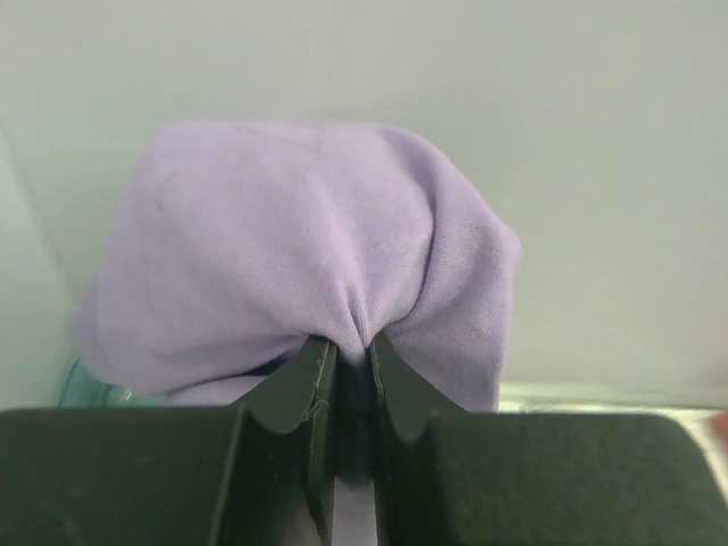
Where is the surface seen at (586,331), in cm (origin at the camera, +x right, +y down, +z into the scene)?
(29.2, 6.9, 55.9)

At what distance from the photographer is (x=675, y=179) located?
371mm

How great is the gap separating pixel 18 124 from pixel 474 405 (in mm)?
336

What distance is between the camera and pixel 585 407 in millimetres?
668

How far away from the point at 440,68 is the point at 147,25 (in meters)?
0.177

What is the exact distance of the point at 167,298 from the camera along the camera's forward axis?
0.435 ft

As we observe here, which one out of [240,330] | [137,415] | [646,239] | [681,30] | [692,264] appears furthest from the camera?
[692,264]

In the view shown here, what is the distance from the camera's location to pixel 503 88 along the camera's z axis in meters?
0.297

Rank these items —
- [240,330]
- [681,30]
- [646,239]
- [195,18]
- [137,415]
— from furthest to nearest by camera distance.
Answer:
[646,239] → [681,30] → [195,18] → [240,330] → [137,415]

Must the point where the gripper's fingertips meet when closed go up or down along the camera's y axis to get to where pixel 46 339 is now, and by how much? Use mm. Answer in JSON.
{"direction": "down", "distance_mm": 41}

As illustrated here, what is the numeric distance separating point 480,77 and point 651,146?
159 mm

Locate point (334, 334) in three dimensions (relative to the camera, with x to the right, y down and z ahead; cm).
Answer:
(-0.5, 1.5, 11.4)

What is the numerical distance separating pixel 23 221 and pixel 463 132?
1.144 feet

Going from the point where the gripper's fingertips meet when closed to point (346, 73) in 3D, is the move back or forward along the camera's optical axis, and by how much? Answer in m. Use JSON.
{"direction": "forward", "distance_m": 0.133}

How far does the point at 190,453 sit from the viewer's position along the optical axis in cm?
3.2

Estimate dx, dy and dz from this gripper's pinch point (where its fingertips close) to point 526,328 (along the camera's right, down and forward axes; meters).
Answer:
(0.210, 0.044, 0.393)

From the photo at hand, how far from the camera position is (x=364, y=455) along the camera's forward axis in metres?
0.109

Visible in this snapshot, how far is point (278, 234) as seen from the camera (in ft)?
0.417

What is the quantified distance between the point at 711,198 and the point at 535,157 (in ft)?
0.606

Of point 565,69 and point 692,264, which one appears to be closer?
point 565,69

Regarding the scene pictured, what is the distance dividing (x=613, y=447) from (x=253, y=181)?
13.0 centimetres

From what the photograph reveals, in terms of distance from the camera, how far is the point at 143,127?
302mm

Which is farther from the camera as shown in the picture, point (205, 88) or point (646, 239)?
point (646, 239)

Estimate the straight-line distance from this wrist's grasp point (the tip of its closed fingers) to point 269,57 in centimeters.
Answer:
20.1

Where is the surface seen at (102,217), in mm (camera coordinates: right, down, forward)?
(-207, -49, 363)

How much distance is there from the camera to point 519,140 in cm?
33.2

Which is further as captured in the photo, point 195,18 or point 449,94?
point 449,94
